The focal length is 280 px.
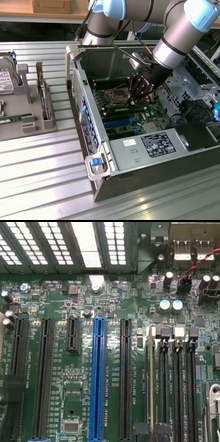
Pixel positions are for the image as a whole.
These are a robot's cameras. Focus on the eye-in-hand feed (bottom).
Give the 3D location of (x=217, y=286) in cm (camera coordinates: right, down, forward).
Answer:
(8.8, -3.7, 22.1)

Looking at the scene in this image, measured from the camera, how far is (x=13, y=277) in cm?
24.2

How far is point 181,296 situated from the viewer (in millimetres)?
223

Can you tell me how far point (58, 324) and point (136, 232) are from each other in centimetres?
9.2

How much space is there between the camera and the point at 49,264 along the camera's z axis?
0.744 feet

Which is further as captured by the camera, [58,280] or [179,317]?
[58,280]

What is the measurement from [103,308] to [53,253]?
0.182 ft

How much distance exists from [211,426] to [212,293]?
4.01 inches

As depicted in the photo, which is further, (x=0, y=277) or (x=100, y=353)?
(x=0, y=277)

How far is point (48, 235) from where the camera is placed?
0.629ft

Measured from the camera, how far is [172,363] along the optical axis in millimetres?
205

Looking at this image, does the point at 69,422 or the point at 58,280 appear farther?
the point at 58,280

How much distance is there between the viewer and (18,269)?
23.7 cm

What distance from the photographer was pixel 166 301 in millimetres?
214

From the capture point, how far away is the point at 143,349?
212mm

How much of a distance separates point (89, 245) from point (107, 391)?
10.6cm

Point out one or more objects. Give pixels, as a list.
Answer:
- thin ram (151,392)

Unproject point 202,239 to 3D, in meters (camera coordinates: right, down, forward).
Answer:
(0.073, -0.072, 0.216)
